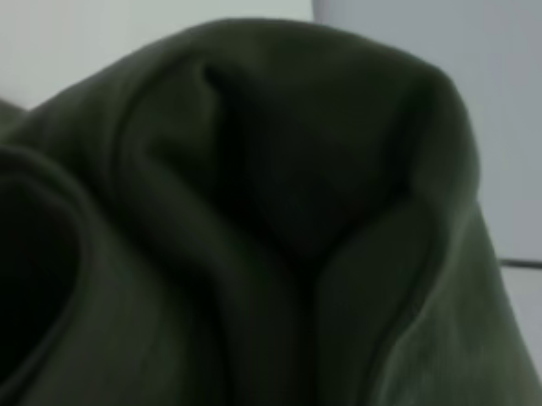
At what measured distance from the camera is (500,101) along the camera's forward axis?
78.8 centimetres

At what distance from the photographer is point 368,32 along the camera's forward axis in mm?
821

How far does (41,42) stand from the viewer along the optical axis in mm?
349

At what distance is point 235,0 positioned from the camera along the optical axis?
0.586 m

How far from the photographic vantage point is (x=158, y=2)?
0.461 metres

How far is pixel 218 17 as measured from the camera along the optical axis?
1.827 feet
